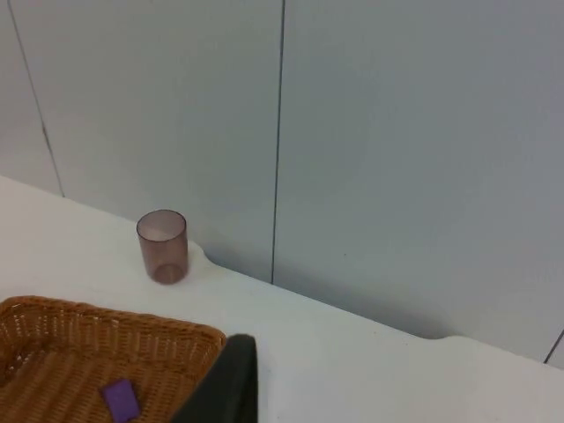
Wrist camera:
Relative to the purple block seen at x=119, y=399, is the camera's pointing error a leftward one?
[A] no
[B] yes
A
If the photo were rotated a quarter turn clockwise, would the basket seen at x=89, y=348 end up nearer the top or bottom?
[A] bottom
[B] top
B
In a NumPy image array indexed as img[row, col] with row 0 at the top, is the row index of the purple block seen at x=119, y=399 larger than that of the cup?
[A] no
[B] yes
B
